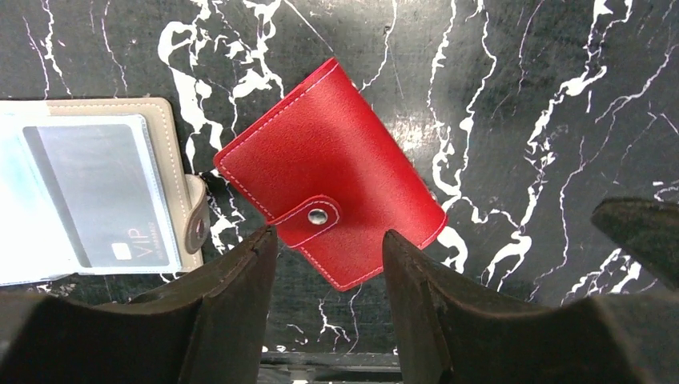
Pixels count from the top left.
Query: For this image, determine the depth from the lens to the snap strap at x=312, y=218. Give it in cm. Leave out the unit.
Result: 17.3
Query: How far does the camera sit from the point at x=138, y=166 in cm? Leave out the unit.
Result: 17.7
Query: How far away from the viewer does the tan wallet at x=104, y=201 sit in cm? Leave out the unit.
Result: 18.5
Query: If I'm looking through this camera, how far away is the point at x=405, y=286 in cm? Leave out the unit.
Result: 9.8
